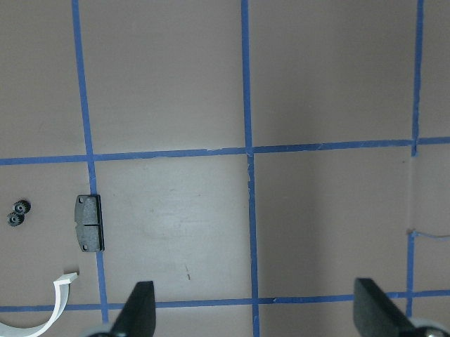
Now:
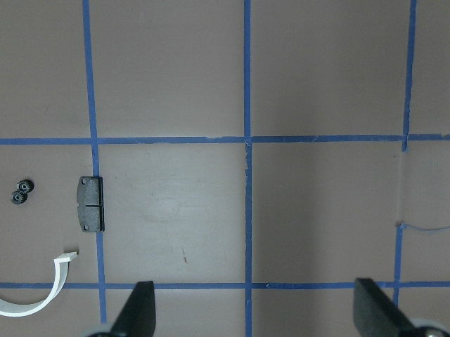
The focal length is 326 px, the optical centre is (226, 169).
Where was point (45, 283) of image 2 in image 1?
[46, 305]
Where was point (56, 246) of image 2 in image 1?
[56, 268]
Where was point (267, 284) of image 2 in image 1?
[274, 299]
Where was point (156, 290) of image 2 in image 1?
[160, 308]
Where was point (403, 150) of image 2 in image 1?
[413, 155]
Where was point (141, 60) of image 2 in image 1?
[135, 72]
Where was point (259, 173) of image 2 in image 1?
[262, 185]
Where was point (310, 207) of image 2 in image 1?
[317, 218]
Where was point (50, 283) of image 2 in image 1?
[52, 306]
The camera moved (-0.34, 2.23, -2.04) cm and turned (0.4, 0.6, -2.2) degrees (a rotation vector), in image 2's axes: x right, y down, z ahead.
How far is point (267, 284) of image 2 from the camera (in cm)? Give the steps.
Match in image 1: (274, 299)
Lens distortion: small
Corrected for the turn = (274, 299) rotated by (-0.4, -0.6, 2.2) degrees = (266, 303)
Parallax in y = 303 - 284 = 19 px
Pixels from centre = 303 - 169 = 134 px
Depth = (focal length × move down - pixels from centre × move ahead) / parallax = (326 × 2.23 - 134 × (-2.04)) / 19 = (726.98 - (-273.36)) / 19 = 1000.34 / 19 = 52.6 cm
